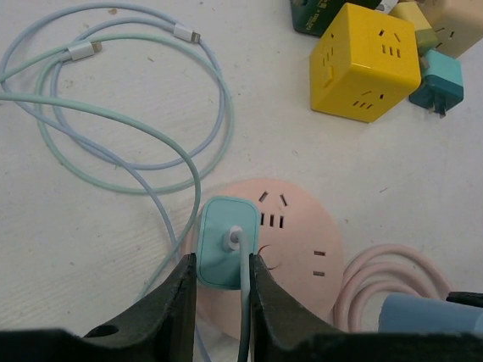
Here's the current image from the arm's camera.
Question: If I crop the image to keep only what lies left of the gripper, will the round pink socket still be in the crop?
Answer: no

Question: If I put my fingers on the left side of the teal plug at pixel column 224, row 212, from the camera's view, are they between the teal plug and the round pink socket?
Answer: no

